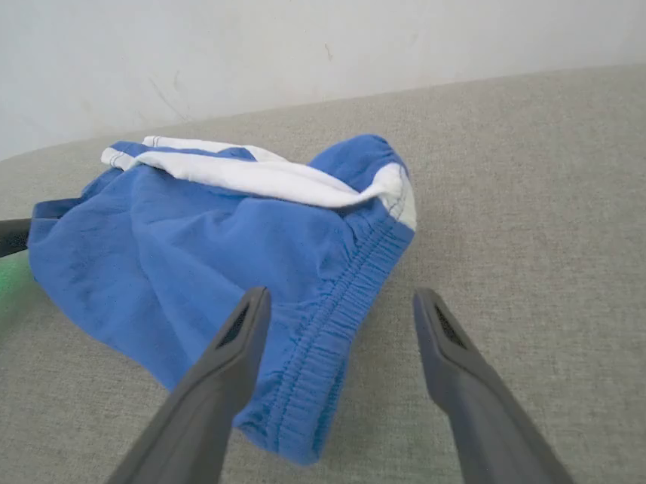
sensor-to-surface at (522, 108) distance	27.2 cm
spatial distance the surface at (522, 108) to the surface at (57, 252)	32.5 cm
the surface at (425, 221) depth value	20.8 cm
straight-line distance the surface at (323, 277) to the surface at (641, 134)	22.9 cm
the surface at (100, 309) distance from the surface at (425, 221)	17.8 cm
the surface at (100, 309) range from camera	19.4 cm
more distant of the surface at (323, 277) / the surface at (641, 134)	the surface at (641, 134)
